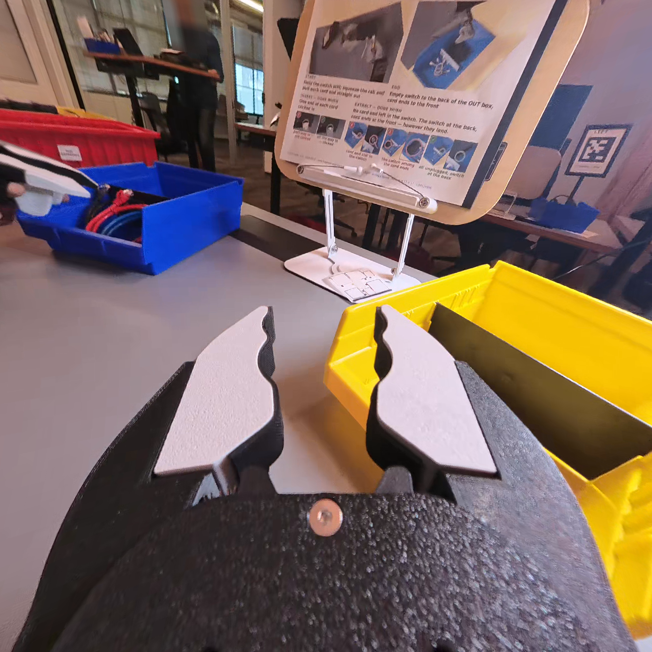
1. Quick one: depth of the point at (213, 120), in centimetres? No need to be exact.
314 cm
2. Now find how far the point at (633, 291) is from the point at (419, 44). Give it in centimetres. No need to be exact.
200 cm
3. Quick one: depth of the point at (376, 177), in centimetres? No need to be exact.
37 cm
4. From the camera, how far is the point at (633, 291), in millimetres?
1518 mm
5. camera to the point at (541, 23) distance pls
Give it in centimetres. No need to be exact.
27 cm
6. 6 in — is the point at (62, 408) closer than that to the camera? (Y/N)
N
